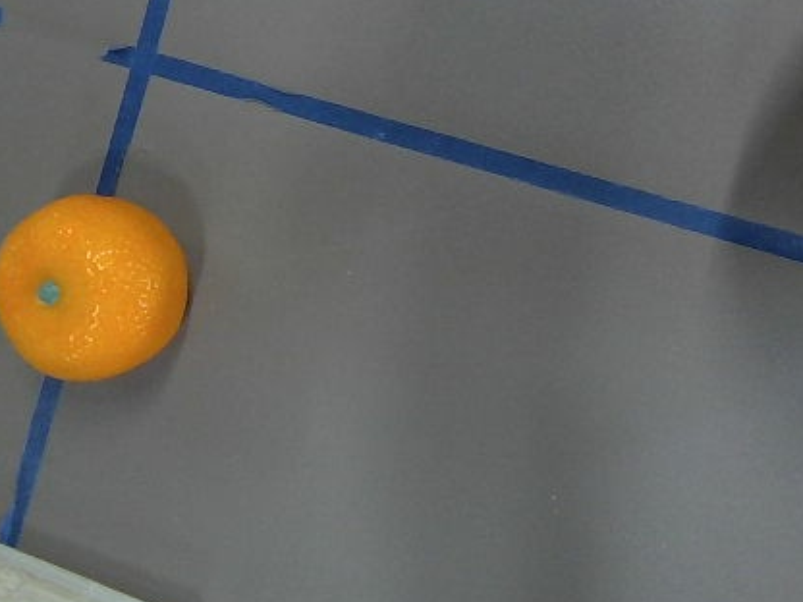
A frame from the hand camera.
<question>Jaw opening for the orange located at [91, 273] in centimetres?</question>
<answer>7.3</answer>
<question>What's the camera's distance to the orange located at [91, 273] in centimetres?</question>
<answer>33.9</answer>
